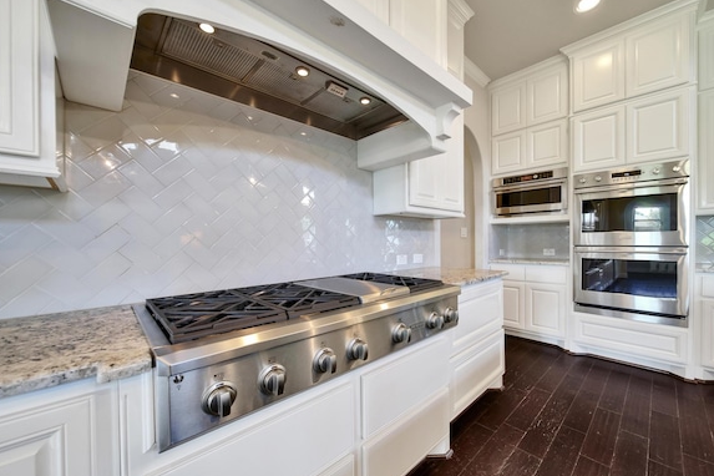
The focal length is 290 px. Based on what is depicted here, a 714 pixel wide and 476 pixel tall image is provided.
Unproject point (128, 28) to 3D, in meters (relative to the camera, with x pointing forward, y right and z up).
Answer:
(0.77, -0.57, 0.53)

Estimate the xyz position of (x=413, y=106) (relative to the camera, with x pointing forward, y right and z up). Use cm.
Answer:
(142, 28, 64)

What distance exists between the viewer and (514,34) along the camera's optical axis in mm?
2630

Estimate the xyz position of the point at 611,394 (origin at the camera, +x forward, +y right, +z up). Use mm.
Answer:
(2027, 1878, -1154)

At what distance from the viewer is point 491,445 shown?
157 cm

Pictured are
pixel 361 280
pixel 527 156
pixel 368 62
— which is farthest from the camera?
pixel 527 156

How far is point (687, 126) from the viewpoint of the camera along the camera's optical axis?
2196mm

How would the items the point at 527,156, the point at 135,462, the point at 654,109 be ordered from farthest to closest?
the point at 527,156, the point at 654,109, the point at 135,462

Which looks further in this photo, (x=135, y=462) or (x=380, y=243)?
(x=380, y=243)

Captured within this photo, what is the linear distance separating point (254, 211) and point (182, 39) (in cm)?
71

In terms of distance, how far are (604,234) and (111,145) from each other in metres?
3.51

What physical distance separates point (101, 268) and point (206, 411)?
752 millimetres

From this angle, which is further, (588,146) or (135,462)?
(588,146)

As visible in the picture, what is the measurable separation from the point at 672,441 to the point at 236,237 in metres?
2.60

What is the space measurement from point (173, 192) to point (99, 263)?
366 millimetres

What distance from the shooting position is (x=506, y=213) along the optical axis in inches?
131

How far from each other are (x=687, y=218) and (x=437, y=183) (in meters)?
2.05

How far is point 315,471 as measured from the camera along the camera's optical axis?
932 mm

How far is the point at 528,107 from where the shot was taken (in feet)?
10.4

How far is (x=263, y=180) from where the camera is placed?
1507mm

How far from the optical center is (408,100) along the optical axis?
1400 mm

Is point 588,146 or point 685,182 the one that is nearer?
point 685,182

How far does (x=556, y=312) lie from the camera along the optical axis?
2866 millimetres
